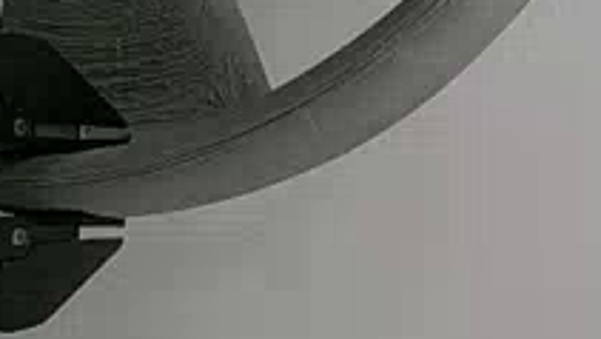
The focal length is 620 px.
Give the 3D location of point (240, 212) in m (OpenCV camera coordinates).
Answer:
(-0.030, 0.022, 0.325)

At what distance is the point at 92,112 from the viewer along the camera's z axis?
13.6 centimetres

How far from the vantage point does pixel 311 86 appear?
0.119 metres

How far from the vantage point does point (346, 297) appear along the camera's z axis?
31.1 centimetres

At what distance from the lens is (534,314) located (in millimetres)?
291

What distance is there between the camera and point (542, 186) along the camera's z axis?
293 mm

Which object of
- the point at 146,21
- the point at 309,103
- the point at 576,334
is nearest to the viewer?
the point at 309,103

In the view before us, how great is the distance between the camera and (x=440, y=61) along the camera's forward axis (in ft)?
0.384

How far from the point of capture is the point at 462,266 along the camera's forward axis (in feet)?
0.982

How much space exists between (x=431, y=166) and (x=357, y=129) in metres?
0.191

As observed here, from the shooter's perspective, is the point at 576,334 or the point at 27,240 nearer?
the point at 27,240

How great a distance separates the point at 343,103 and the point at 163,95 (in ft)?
0.183

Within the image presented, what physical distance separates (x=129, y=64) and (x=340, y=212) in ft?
0.572

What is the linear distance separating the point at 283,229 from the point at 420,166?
7.7 centimetres

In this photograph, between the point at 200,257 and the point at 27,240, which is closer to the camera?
the point at 27,240

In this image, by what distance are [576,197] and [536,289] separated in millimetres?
49

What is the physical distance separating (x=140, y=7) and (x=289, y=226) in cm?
17.9

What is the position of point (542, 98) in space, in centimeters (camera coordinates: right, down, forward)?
(12.1, -3.6, 29.6)

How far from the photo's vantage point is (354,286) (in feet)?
1.018

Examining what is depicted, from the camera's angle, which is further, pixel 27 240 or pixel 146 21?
pixel 146 21

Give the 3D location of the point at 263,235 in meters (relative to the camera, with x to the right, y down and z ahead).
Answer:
(-0.018, 0.034, 0.322)

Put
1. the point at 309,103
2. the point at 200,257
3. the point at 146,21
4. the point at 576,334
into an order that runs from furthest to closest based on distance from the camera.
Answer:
the point at 200,257
the point at 576,334
the point at 146,21
the point at 309,103

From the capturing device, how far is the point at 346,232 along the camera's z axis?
12.31 inches
